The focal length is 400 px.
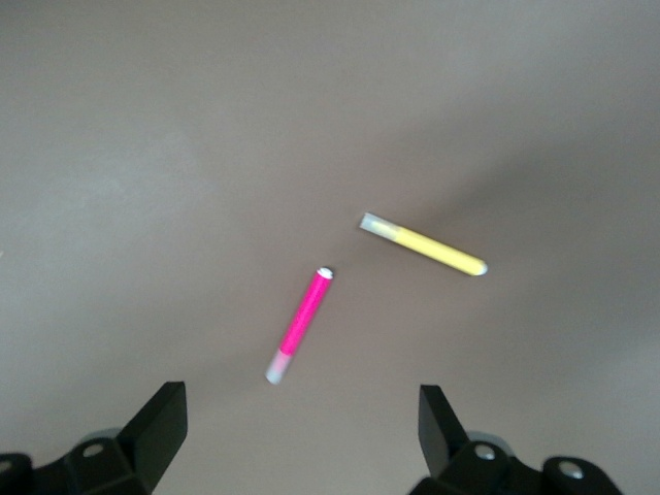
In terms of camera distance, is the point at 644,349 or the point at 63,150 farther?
the point at 644,349

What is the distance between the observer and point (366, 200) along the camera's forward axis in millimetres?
383

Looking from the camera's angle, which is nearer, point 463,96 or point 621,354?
point 463,96

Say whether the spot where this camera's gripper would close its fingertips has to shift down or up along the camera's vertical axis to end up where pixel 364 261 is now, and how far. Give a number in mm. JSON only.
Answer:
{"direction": "up", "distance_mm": 47}

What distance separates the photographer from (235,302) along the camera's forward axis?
40.4 cm

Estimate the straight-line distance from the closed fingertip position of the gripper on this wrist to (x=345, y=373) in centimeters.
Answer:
27.9

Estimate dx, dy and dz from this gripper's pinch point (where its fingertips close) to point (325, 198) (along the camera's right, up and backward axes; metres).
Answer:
(0.004, 0.108, -0.217)

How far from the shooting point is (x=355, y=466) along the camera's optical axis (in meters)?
0.463

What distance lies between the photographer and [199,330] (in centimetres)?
41.0

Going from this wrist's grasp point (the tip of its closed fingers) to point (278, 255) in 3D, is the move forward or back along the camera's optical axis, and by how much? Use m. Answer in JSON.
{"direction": "forward", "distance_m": 0.230}

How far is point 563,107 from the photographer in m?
0.369

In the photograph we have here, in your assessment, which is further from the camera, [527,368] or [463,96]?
[527,368]

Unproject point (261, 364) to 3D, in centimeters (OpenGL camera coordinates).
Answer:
(-7.5, -12.3, -42.3)

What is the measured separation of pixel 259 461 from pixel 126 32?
1.490 feet

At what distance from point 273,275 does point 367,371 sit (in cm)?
14.7

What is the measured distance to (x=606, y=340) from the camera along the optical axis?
0.435 m

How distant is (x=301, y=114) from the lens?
14.19 inches

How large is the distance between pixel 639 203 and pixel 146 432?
46.9cm

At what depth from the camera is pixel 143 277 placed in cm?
39.3

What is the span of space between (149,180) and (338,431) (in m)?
0.333

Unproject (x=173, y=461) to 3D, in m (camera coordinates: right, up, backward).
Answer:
(-0.181, -0.242, -0.451)

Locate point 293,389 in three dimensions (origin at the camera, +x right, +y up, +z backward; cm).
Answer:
(-4.3, -15.2, -43.3)

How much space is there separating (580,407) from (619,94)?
0.339m

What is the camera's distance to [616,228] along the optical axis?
40.2cm

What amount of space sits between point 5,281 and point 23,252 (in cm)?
3.6
